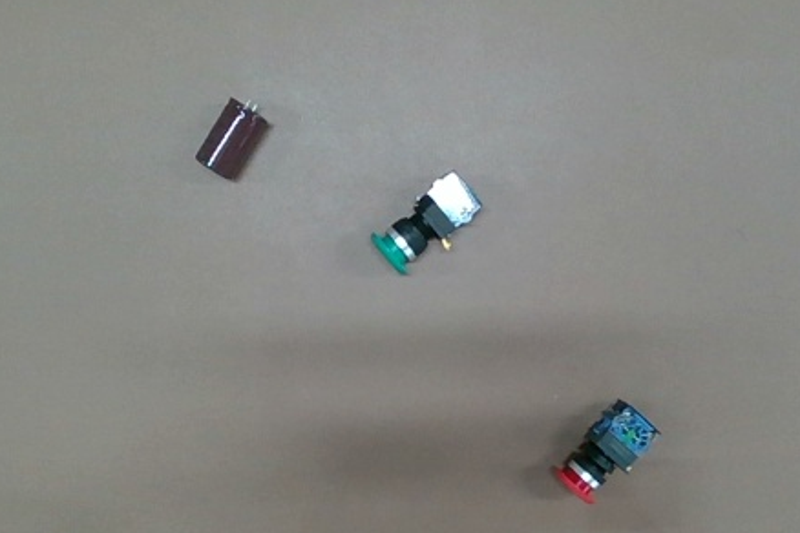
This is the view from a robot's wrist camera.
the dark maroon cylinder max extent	53 millimeters.
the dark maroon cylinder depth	497 millimeters.
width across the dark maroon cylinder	31 millimeters.
